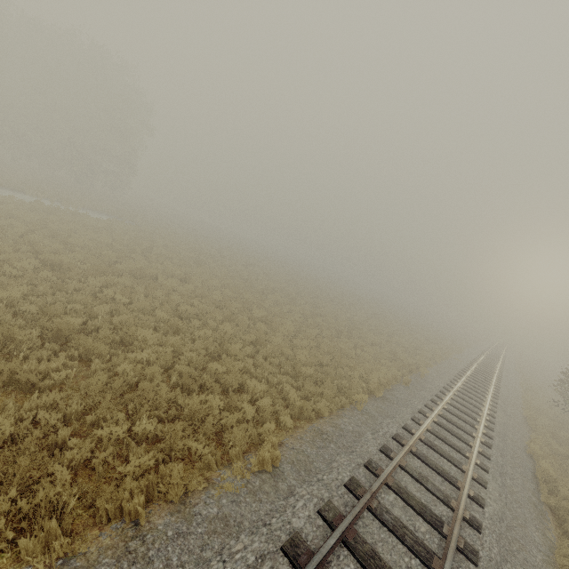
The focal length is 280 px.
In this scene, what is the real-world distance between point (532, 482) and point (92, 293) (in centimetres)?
1770

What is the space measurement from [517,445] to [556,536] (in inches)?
186

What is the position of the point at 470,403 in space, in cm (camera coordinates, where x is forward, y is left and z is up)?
(1455, -952, -607)

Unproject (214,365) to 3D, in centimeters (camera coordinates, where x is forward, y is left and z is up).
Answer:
(886, 217, -253)

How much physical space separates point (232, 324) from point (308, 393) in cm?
490

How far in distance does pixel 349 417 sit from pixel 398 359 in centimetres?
1042

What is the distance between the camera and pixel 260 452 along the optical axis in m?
6.04

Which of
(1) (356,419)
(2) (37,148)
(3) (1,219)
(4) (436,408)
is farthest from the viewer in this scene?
(2) (37,148)

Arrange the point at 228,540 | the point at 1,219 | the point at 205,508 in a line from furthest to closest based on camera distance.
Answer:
the point at 1,219
the point at 205,508
the point at 228,540

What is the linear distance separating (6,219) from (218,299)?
12399mm

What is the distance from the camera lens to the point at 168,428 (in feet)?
19.0

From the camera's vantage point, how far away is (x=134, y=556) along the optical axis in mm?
3744

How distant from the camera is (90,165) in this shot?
112ft

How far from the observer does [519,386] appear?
25578 mm

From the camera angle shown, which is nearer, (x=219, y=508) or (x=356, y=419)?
(x=219, y=508)

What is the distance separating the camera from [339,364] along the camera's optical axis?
1366cm

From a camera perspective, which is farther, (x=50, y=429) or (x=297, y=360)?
(x=297, y=360)

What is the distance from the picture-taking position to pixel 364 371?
13734mm

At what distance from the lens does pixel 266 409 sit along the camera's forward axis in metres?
7.96

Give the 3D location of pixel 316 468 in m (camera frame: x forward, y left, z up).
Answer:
(6.46, -0.74, -4.17)

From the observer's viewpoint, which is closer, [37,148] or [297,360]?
[297,360]

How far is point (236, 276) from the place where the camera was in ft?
77.0

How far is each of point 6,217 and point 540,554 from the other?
82.6ft
